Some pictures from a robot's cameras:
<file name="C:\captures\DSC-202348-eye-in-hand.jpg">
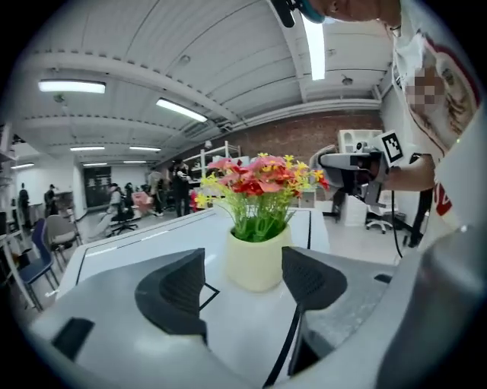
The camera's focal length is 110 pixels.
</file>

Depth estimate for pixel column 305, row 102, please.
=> 220 centimetres
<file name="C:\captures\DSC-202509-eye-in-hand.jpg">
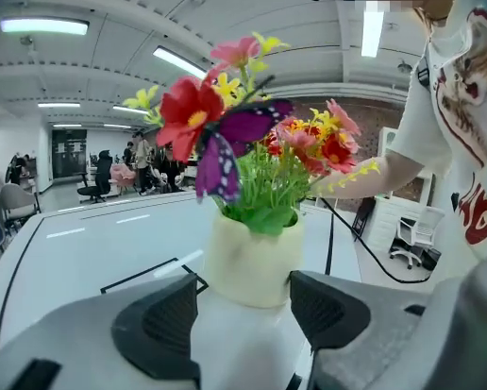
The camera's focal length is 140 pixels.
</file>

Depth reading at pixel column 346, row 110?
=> 227 centimetres
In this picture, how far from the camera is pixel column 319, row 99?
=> 250 centimetres
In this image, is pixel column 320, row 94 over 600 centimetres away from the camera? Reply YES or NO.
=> NO
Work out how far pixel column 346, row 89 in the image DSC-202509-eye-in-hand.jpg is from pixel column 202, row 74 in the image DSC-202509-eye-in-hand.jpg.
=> 264 centimetres
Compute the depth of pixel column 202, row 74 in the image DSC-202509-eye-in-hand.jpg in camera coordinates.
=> 212 centimetres
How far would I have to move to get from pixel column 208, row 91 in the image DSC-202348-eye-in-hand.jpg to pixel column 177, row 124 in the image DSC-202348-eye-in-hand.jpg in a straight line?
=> 190 centimetres
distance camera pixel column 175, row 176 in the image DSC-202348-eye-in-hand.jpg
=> 246 centimetres
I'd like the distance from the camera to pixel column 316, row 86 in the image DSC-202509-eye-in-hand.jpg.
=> 220 centimetres
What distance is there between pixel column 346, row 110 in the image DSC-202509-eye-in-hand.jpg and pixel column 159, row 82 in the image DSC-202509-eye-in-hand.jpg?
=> 436 centimetres
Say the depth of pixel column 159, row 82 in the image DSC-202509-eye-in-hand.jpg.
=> 283 centimetres
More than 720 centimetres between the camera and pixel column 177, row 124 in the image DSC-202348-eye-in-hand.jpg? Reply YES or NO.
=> NO
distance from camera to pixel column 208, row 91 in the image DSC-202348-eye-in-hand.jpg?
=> 196 centimetres
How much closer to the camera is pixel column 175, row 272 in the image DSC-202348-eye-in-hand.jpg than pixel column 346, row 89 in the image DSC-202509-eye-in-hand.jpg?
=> 194 centimetres
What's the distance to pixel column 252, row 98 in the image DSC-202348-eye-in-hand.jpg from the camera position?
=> 240 centimetres
